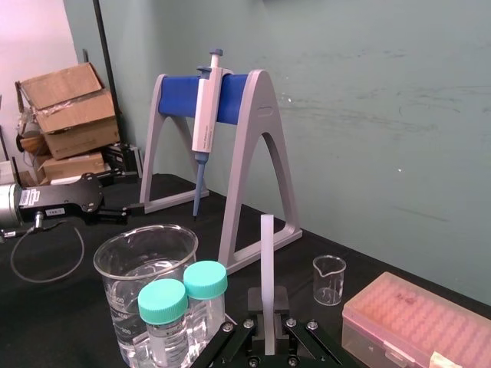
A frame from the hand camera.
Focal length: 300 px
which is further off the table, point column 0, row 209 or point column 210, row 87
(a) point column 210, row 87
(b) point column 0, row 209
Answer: (a)
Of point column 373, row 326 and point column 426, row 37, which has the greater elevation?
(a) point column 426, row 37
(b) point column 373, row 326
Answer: (a)
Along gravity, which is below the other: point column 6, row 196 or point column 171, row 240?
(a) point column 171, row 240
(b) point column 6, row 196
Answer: (a)
